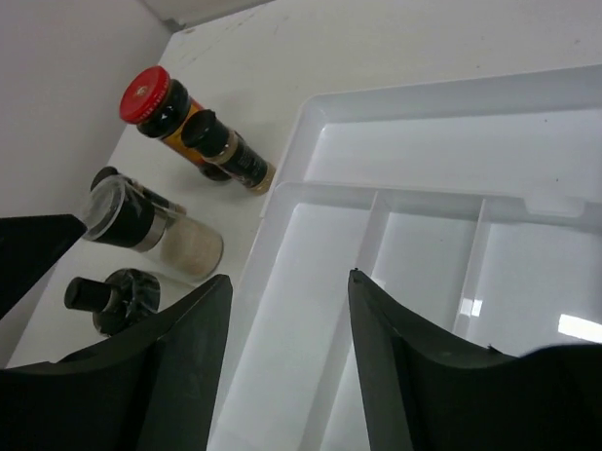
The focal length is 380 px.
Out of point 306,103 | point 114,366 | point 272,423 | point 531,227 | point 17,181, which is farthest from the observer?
point 17,181

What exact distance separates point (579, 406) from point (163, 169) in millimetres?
582

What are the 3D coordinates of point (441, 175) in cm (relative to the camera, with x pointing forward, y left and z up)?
(31.6, -11.6, 4.1)

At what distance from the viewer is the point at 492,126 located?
31.0 centimetres

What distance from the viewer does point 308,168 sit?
39.8 centimetres

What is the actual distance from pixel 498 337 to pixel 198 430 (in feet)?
0.71

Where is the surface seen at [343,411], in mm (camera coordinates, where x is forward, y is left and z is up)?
(282, -32, -139)

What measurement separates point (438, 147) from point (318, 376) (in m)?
0.22

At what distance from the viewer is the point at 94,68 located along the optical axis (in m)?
0.69

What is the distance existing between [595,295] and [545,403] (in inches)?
9.79

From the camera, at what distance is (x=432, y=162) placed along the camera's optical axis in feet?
1.07

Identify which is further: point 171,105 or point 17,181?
point 17,181

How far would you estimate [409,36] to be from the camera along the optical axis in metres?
0.40

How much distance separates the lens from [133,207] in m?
0.34

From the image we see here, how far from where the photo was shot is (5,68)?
0.59 m

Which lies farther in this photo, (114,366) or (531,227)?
(531,227)

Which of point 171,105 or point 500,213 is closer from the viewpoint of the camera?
point 500,213

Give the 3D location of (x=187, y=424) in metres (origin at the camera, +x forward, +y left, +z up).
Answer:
(0.094, 0.028, -0.049)

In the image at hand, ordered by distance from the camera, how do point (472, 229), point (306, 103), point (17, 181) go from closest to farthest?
point (472, 229) < point (306, 103) < point (17, 181)

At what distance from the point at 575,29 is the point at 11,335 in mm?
845

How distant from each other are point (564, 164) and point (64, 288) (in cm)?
64.5

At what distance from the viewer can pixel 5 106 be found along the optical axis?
0.60 metres

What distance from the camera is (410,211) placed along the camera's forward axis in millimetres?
311
